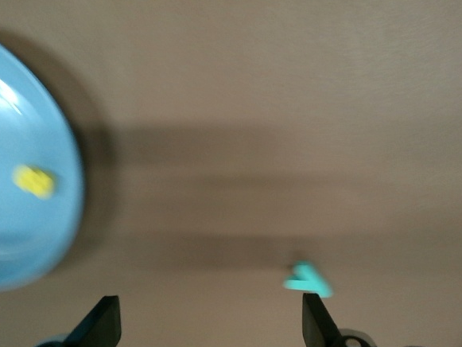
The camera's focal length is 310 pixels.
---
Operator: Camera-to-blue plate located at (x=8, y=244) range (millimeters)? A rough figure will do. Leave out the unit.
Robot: 252
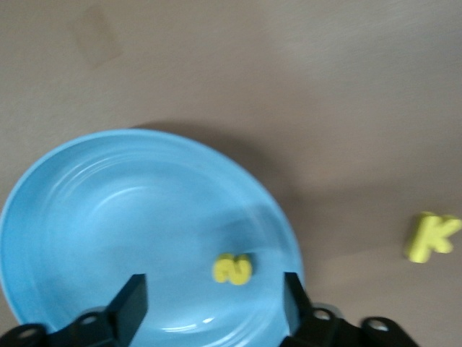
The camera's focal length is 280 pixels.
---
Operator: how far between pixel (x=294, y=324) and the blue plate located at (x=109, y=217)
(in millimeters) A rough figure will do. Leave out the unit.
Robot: 135
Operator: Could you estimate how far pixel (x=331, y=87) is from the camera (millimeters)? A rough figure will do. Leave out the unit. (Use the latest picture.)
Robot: 162
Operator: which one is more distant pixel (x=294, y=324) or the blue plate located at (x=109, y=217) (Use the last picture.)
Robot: blue plate located at (x=109, y=217)
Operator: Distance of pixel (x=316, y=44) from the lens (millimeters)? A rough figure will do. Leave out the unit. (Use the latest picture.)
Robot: 157
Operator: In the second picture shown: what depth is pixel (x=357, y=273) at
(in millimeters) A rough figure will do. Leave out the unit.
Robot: 193
